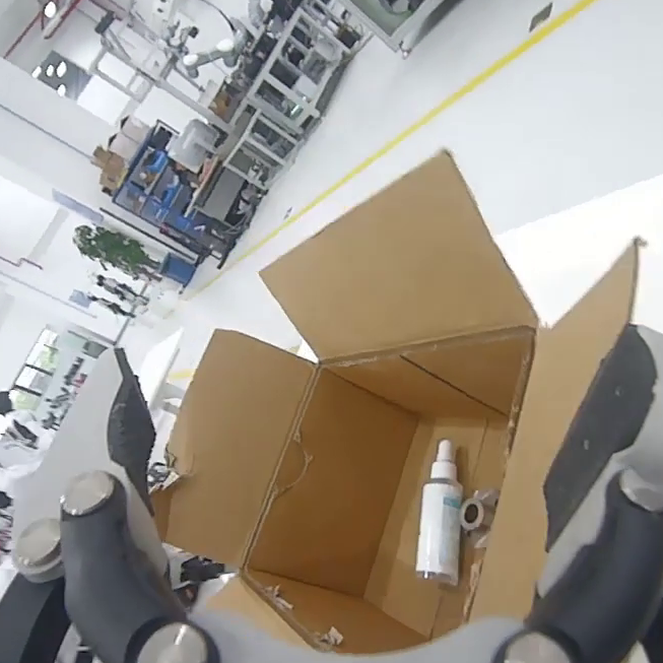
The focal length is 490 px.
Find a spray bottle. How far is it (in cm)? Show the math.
Position in the image: (439, 517)
Edges: (436, 582), (444, 439)
Apparent span = √((444 − 436)² + (582 − 439)²) = 143 px
Physical span ≈ 13.9 cm
Depth = focal length × physical span / apparent span = 490 × 13.9 / 143 = 47.6 cm
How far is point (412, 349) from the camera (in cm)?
41.0
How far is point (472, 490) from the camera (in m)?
0.494
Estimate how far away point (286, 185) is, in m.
4.891
